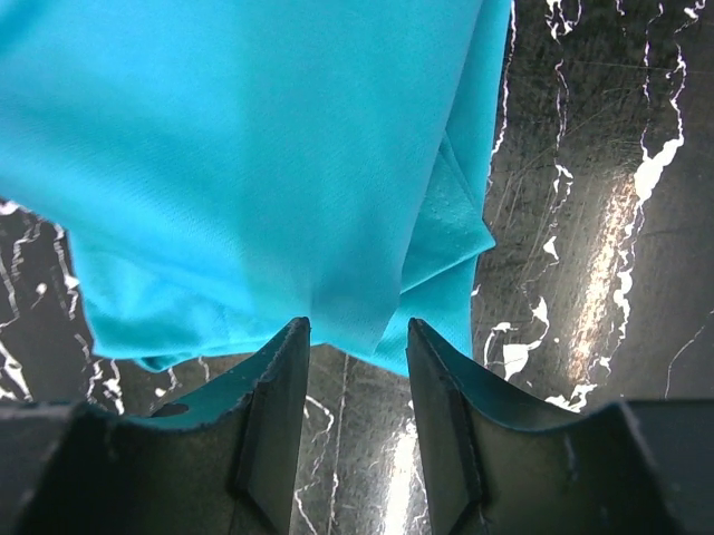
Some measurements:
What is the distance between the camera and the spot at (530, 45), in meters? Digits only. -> 0.178
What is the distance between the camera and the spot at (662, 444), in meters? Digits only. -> 0.032
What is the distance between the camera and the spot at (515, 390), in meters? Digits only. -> 0.086
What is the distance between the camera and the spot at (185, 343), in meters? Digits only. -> 0.232
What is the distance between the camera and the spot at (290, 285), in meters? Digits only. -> 0.154
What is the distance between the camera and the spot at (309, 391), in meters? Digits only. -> 0.254
